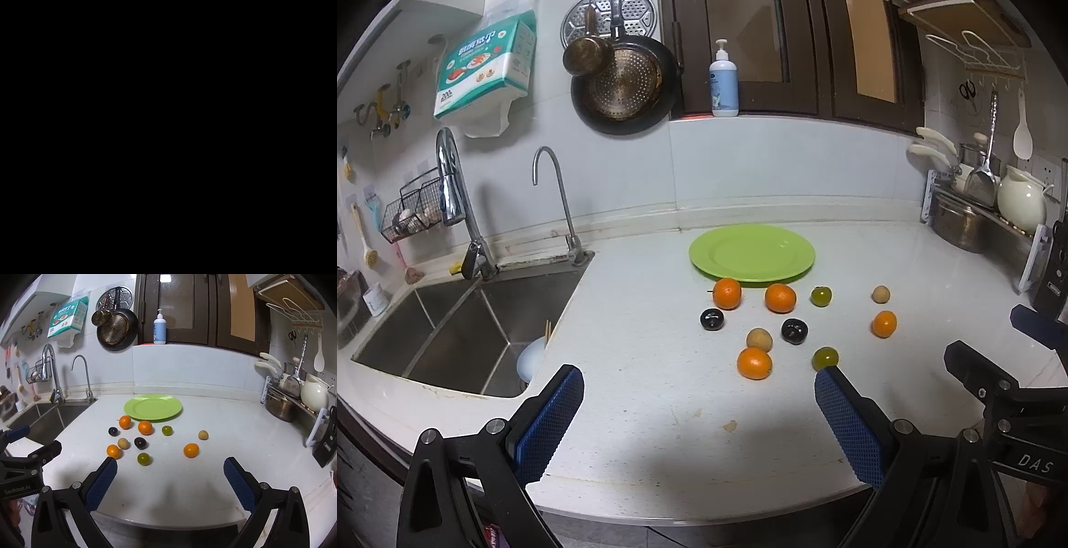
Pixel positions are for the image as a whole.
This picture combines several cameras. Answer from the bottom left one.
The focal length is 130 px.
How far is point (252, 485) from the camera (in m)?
0.063
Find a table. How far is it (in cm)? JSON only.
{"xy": [210, 485], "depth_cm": 22.1}
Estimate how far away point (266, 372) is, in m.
0.536
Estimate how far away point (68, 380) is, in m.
0.614
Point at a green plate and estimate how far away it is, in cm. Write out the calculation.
Location: (135, 409)
Edges: (123, 407), (182, 407)
Apparent size = 182 - 123 = 59 px
Physical size ≈ 21.6 cm
Distance = focal length · physical size / apparent size = 130 · 21.6 / 59 = 47.6 cm
